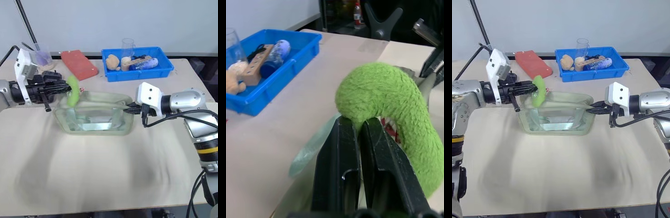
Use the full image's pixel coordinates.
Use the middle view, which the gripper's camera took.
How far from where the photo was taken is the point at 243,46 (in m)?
0.565

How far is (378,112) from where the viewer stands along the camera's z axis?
0.091 m

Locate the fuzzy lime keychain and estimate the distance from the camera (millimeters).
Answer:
(395, 105), 90 millimeters

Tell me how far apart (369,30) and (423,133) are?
3.571 ft

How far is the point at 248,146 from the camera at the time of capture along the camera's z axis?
341 millimetres

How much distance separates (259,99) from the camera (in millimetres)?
390

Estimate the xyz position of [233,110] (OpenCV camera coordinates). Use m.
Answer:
(-0.229, 0.003, 0.409)

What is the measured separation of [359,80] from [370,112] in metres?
0.017

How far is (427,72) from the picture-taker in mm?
212

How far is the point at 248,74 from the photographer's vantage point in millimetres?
461

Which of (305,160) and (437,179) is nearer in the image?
(437,179)

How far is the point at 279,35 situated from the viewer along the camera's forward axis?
2.043ft

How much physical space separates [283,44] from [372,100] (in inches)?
20.93

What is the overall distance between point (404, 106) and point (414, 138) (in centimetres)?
1.7

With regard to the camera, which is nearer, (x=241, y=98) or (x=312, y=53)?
(x=241, y=98)

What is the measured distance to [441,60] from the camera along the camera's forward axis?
0.219m

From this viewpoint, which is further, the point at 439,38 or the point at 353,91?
the point at 439,38

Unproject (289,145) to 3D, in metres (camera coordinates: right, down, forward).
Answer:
(-0.085, 0.069, 0.335)
